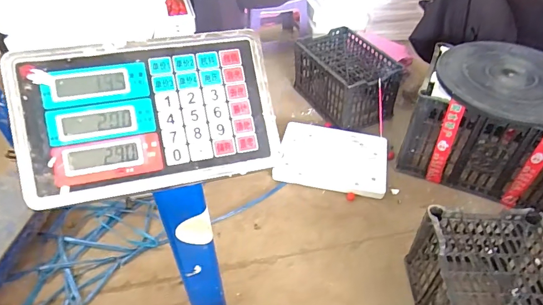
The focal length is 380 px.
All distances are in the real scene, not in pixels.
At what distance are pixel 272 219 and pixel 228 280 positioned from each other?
20.6 cm

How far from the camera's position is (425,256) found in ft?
2.776

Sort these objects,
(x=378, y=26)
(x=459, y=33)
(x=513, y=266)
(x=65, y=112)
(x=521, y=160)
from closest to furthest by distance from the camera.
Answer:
(x=65, y=112)
(x=513, y=266)
(x=521, y=160)
(x=459, y=33)
(x=378, y=26)

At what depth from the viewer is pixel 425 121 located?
1.021 meters

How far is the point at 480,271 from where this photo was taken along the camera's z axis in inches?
28.57

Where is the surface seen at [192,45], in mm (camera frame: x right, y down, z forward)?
(-79, -108, 390)

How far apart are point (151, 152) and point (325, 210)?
30.62 inches

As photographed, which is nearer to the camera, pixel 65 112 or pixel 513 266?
pixel 65 112

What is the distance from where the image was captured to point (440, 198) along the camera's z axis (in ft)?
3.627

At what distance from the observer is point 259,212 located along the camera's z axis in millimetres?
1059

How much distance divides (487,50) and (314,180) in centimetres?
62.1

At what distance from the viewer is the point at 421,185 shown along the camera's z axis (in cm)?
111.8

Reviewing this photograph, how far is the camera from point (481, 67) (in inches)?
39.54

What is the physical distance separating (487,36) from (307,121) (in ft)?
2.154

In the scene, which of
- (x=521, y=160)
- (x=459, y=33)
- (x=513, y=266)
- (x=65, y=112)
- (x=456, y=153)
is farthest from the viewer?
(x=459, y=33)

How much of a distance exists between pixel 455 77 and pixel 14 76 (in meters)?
0.961

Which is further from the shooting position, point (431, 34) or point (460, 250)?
point (431, 34)

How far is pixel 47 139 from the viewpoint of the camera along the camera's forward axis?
1.182 feet

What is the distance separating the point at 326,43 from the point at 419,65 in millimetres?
399

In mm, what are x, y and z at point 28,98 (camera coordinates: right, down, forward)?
(-221, -49, 360)

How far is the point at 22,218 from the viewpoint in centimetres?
95.7

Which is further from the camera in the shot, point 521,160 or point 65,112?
point 521,160

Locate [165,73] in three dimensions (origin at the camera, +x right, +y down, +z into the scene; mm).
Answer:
(-104, -78, 382)
